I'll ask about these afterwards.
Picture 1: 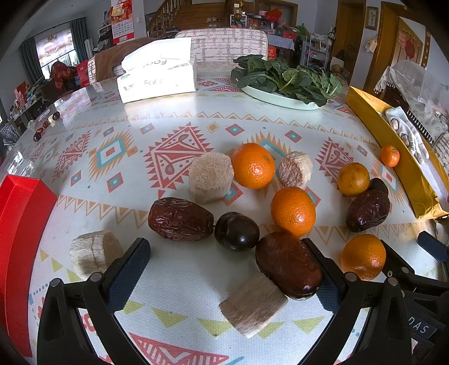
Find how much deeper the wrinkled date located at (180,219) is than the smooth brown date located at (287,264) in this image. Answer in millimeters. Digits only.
22
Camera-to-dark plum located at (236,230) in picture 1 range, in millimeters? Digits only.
95
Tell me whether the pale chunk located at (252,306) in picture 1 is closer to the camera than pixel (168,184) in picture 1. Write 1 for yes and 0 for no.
1
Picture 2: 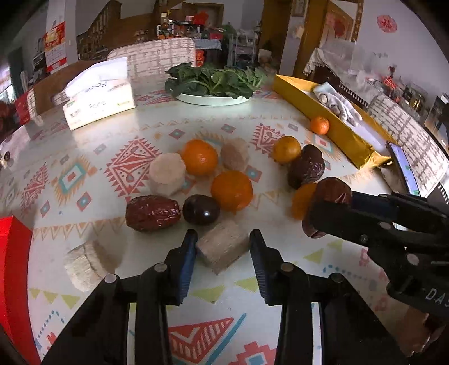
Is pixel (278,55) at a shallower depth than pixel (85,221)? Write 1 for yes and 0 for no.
0
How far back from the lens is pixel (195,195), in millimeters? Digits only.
126
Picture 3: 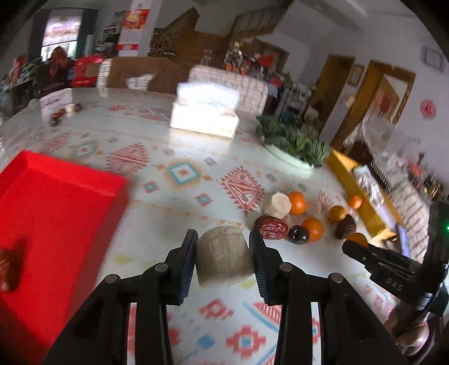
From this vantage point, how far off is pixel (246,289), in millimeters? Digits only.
147
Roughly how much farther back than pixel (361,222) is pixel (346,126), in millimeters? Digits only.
1793
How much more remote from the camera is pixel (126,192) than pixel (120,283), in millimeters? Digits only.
101
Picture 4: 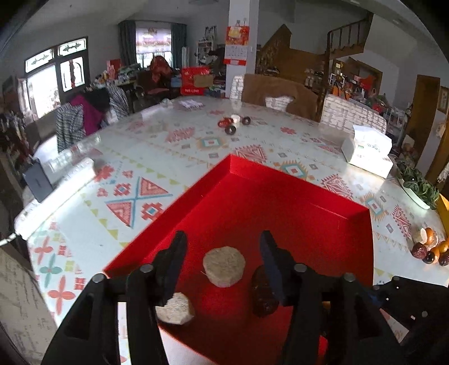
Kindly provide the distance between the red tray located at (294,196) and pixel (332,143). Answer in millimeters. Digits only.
322
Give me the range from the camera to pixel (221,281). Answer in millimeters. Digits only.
126
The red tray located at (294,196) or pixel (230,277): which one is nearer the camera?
pixel (230,277)
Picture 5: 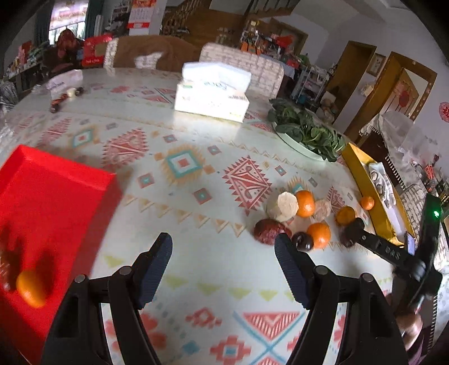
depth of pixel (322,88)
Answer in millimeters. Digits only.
2829
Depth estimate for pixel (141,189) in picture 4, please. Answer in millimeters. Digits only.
246
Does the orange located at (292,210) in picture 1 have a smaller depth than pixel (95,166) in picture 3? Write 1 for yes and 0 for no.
1
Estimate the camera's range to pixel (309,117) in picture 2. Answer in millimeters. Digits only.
287
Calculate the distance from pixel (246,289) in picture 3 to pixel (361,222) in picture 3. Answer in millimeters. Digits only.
326
